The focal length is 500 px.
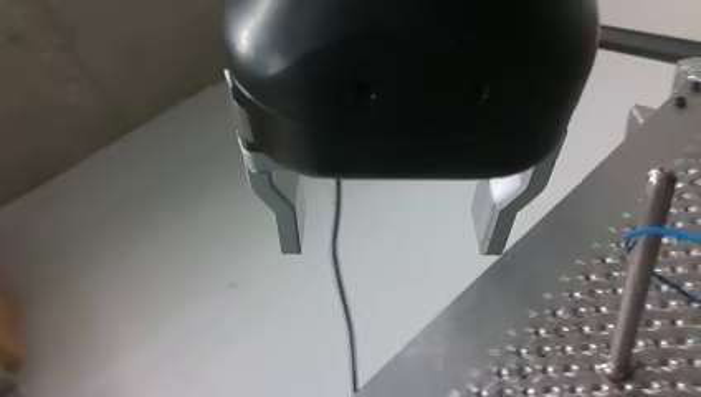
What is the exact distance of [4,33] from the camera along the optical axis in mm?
1657

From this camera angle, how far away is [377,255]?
4.431ft

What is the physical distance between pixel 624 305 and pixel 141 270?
56.49 inches

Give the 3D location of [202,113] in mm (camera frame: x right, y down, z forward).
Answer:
(-643, -422, 2106)

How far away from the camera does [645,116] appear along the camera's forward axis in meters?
0.50

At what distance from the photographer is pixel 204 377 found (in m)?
1.16

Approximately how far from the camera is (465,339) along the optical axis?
353 millimetres

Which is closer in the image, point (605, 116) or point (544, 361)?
point (544, 361)

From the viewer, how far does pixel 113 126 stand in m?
2.04

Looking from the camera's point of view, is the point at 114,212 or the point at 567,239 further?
the point at 114,212

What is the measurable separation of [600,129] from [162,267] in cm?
129.1

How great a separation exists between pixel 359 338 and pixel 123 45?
1482 mm

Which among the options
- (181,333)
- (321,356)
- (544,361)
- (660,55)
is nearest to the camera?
(544,361)

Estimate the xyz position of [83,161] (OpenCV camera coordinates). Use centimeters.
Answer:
(-110.1, -21.4, 203.7)

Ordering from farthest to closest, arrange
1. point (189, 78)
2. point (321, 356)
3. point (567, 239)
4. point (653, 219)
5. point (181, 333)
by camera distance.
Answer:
point (189, 78)
point (181, 333)
point (321, 356)
point (567, 239)
point (653, 219)

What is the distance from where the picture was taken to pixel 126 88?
1989 mm

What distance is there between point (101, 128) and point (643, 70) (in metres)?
1.95

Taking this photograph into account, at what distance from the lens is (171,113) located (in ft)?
7.13

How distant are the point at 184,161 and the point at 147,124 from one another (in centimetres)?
41.8

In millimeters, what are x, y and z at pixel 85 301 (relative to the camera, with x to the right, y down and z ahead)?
(-764, 247, 1423)

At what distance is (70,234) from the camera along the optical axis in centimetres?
168.6

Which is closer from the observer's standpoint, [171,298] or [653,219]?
[653,219]

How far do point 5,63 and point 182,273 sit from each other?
3.311ft
